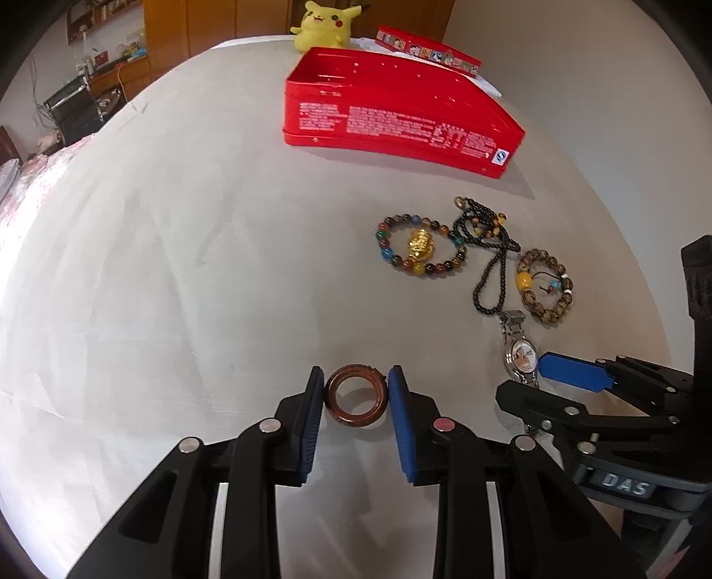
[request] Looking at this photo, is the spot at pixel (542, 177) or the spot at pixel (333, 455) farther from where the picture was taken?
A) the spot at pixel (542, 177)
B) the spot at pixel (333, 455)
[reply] A) the spot at pixel (542, 177)
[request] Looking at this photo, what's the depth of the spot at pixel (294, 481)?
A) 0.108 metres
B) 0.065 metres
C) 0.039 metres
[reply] B) 0.065 metres
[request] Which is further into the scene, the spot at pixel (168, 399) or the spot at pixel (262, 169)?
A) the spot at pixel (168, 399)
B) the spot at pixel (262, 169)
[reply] B) the spot at pixel (262, 169)
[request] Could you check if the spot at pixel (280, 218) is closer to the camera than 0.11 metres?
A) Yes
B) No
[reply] B) No
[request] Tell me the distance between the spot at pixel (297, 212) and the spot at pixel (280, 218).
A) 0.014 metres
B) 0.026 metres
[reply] A) 0.014 metres
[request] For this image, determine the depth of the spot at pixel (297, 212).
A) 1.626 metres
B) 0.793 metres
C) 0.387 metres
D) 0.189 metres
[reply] D) 0.189 metres
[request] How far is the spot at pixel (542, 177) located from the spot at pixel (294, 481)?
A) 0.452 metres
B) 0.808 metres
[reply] A) 0.452 metres
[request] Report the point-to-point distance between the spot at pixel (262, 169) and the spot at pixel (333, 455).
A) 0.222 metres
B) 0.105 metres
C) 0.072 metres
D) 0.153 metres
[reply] A) 0.222 metres
